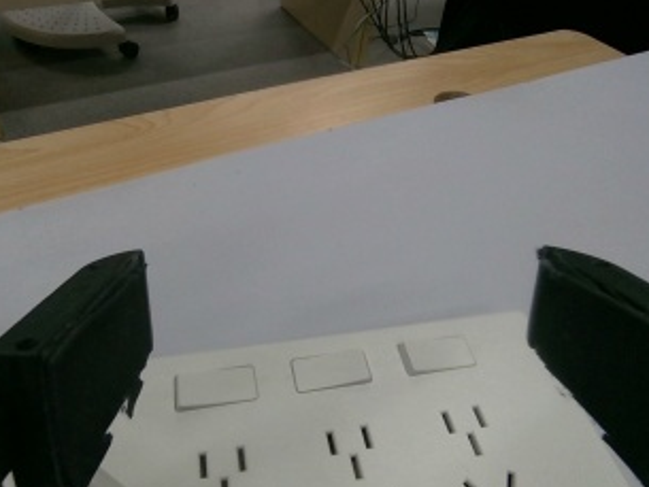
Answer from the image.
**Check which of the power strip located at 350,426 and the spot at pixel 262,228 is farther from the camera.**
The spot at pixel 262,228 is the farther one.

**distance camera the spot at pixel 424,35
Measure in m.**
The camera is 1.595 m from the spot at pixel 424,35.

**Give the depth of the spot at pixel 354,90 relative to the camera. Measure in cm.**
40.8 cm or so.

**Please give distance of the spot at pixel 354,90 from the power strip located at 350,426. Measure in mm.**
Looks like 315 mm.

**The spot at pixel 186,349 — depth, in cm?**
It's roughly 20.3 cm from the lens.

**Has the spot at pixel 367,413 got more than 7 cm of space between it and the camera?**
Yes.

